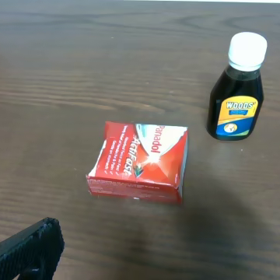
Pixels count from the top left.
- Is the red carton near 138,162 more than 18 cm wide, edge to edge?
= no
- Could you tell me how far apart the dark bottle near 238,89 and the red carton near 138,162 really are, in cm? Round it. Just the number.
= 11
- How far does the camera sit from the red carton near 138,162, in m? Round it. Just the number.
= 0.22
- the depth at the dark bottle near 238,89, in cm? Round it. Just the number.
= 23
